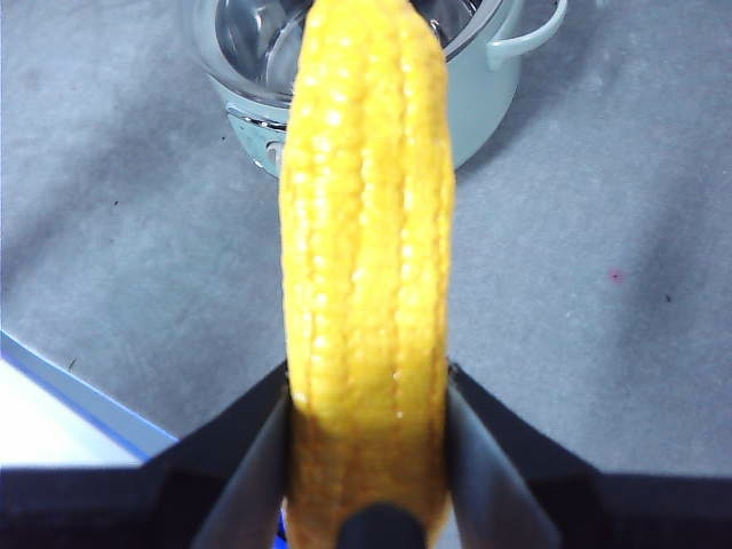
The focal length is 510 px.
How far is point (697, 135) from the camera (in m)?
0.41
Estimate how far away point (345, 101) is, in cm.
9.5
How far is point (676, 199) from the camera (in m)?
0.39
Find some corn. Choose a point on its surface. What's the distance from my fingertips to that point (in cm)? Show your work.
Where the fingertips would meet: at (374, 372), depth ≈ 13.4 cm
Corn: at (366, 262), depth ≈ 9.8 cm
Ahead = object depth − fingertip depth = 9.8 − 13.4 = -3.6 cm
Right of the fingertips ≈ -0.2 cm
Down from the fingertips ≈ -2.8 cm
Total distance = √(ahead² + right² + down²) = √((-3.6)² + (-0.2)² + (-2.8)²) = 4.6 cm
